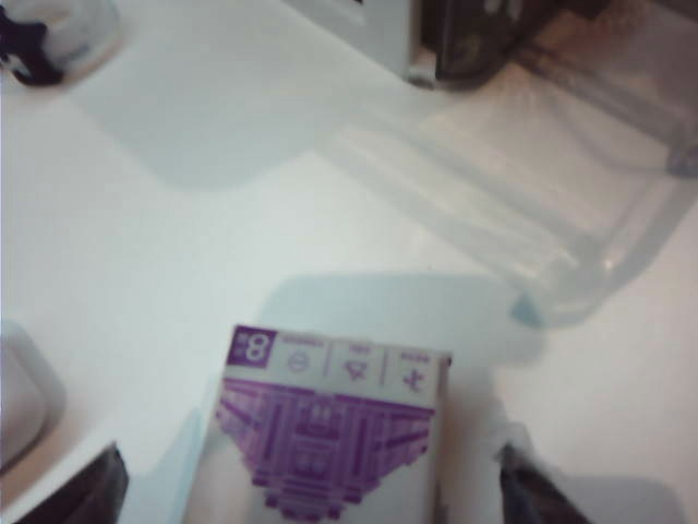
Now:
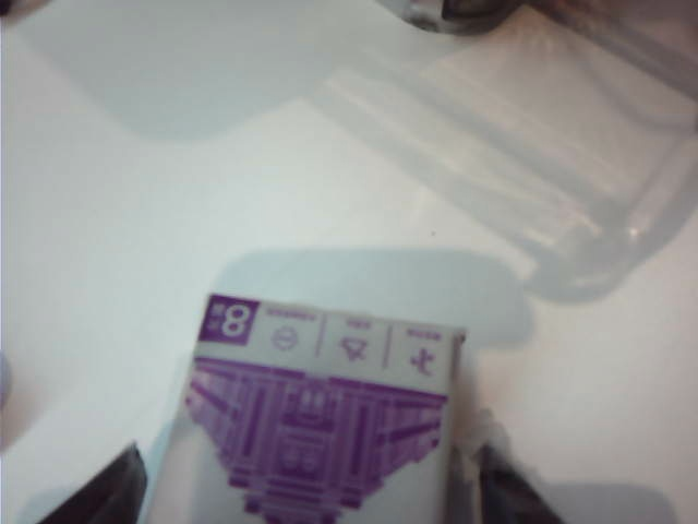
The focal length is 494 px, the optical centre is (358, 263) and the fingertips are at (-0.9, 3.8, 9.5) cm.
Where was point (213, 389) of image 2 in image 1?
[238, 405]
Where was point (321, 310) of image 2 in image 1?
[329, 337]
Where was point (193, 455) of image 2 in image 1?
[222, 460]
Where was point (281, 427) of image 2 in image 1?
[295, 436]
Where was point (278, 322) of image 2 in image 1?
[292, 348]
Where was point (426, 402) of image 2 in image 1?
[417, 414]
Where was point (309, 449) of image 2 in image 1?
[318, 455]
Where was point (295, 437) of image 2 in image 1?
[306, 444]
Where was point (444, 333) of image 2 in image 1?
[432, 356]
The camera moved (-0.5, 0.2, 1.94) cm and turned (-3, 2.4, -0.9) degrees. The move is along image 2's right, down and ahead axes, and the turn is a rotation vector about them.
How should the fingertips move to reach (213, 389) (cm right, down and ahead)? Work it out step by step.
Match in image 1: (238, 405)
Lens distortion: small
With the camera's turn undone = (238, 405) rotated by (3, -2.4, 0.9) degrees = (216, 377)
Parallax in y = 377 - 389 = -12 px
Pixels from centre = 377 - 263 = 114 px
Depth = (focal length · move down - pixels from centre · move ahead) / parallax = (494 · 0.2 - 114 · 1.94) / (-12) = (98.8 - 221.16) / (-12) = -122.36 / (-12) = 10.2 cm
Right of the camera = (x - centre x) · depth / focal length = (213 - 358) · 10.2 / 494 = -3.0 cm
Down from the camera = (y - centre y) · depth / focal length = (389 - 263) · 10.2 / 494 = 2.6 cm
Offset = (right, down, depth) - fingertips = (-3.0, 2.6, 10.2) - (-0.9, 3.8, 9.5) = (-2.1, -1.2, 0.7) cm
Between the fingers? maybe
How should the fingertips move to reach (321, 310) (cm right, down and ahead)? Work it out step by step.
Match in image 1: (329, 337)
Lens distortion: small
With the camera's turn undone = (329, 337) rotated by (3, -2.4, 0.9) degrees = (307, 310)
Parallax in x = 307 - 321 = -14 px
Pixels from centre = 307 - 358 = -51 px
Depth = (focal length · move right - pixels from centre · move ahead) / parallax = (494 · (-0.5) - (-51) · 1.94) / (-14) = (-247 - (-98.94)) / (-14) = -148.06 / (-14) = 10.6 cm
Right of the camera = (x - centre x) · depth / focal length = (321 - 358) · 10.6 / 494 = -0.8 cm
Down from the camera = (y - centre y) · depth / focal length = (310 - 263) · 10.6 / 494 = 1.0 cm
Offset = (right, down, depth) - fingertips = (-0.8, 1.0, 10.6) - (-0.9, 3.8, 9.5) = (0.1, -2.8, 1.1) cm
Between the fingers? no
